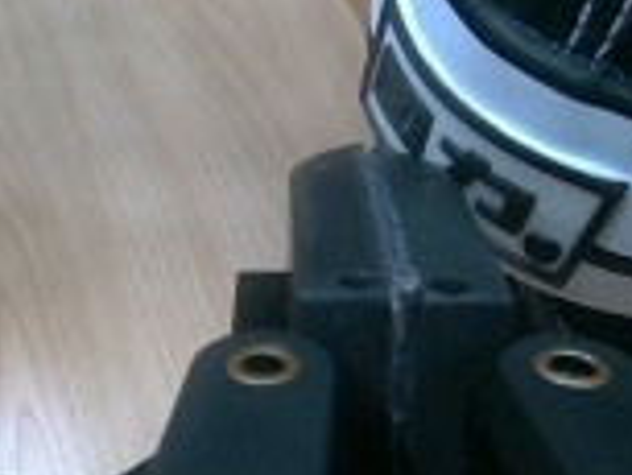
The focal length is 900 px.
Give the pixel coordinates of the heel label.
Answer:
(485,196)

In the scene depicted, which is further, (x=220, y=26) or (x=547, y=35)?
(x=220, y=26)

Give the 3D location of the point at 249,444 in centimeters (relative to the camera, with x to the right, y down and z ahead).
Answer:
(-0.5, 1.5, 6.6)

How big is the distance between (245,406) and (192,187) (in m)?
0.29

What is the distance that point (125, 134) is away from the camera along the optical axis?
14.63 inches

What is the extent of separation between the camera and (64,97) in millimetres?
382

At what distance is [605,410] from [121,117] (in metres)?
0.33

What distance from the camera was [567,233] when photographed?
13.7 cm

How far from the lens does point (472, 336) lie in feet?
0.28

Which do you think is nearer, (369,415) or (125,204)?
(369,415)

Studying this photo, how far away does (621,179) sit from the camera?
0.13m

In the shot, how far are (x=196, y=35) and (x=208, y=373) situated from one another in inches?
13.61

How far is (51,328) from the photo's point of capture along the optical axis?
326mm

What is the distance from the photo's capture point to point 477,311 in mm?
83

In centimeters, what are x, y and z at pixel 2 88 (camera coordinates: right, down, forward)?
(-13.8, -6.5, 38.4)

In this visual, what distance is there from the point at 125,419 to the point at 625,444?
262 mm

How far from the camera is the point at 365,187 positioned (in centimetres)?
11.5
